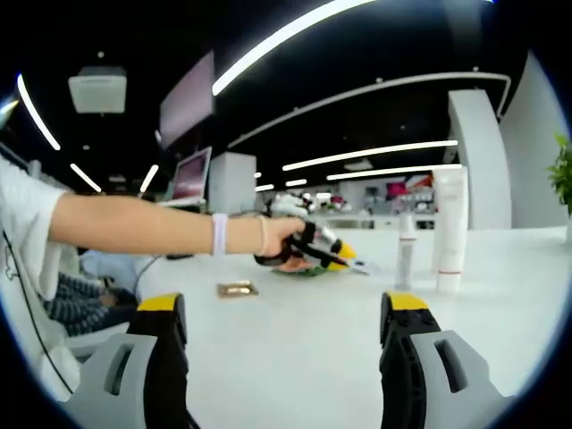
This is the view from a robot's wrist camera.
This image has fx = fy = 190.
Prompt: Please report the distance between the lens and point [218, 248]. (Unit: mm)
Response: 248mm

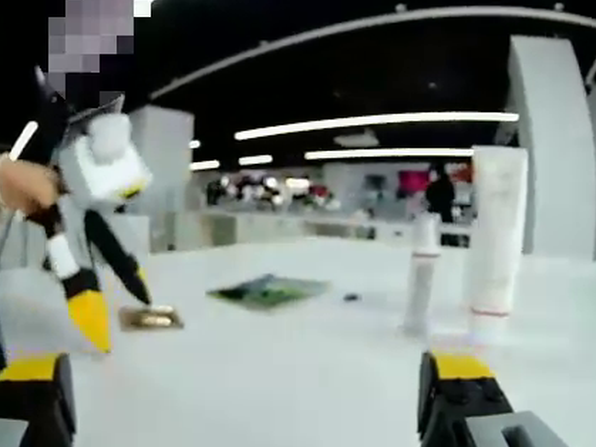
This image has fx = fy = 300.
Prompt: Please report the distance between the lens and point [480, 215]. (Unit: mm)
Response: 252mm

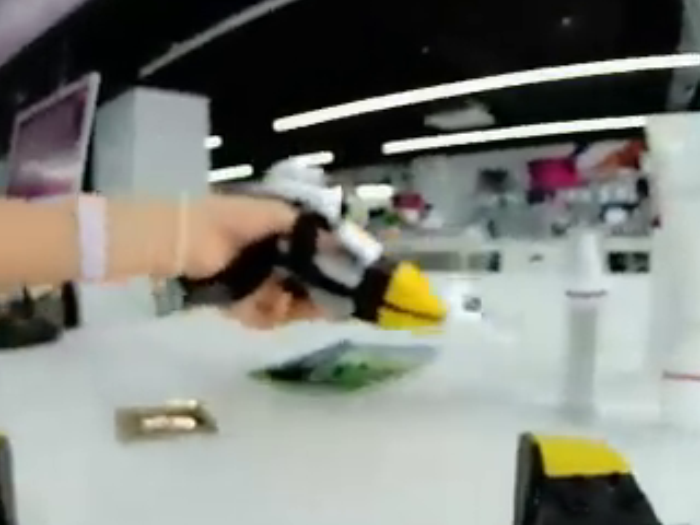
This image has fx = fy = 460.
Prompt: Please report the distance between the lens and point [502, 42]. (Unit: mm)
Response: 3909mm

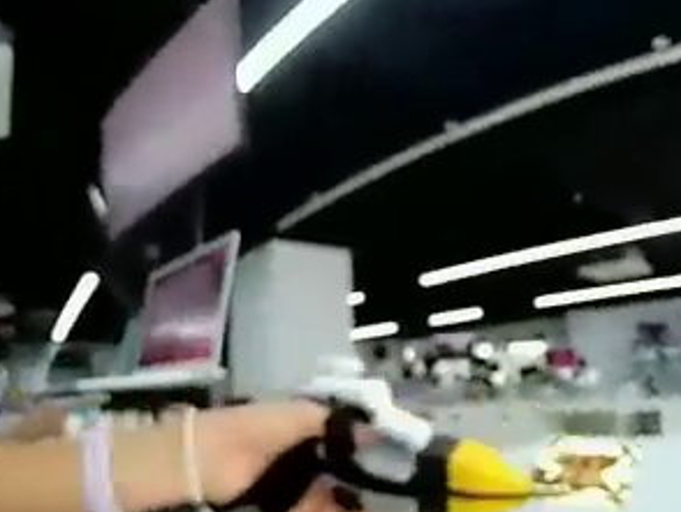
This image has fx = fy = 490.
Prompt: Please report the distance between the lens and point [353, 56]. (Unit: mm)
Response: 2857mm

